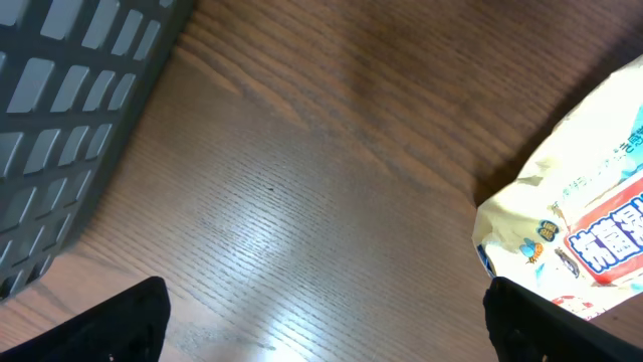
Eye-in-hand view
Any idea how far pixel (178, 314) is from pixel (443, 100) (cm)?

28.4

Find the depth of pixel (443, 100). Use cm.

24.4

Between pixel (298, 260) and pixel (21, 76), which is further from where the shot was taken?

pixel (298, 260)

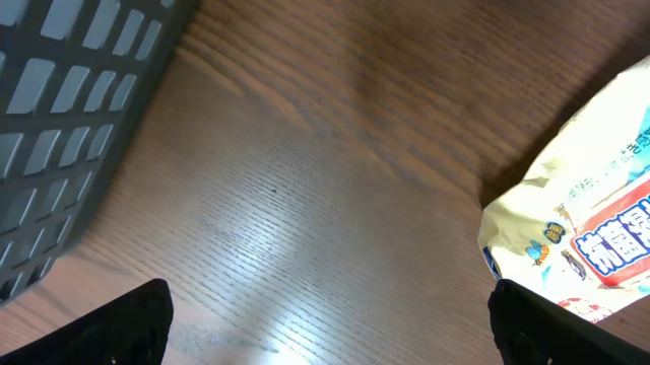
Any idea how far pixel (522, 163) is from pixel (629, 57) (cm)?

10.1

Find the depth of pixel (125, 298). Use cm.

7.8

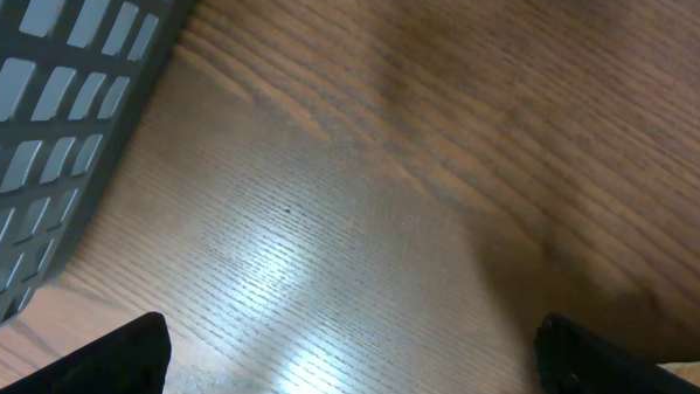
Any idea how far pixel (547, 276) is from pixel (358, 284) (cm)?

13.0

Find the depth of pixel (358, 284). Use cm.

26.7

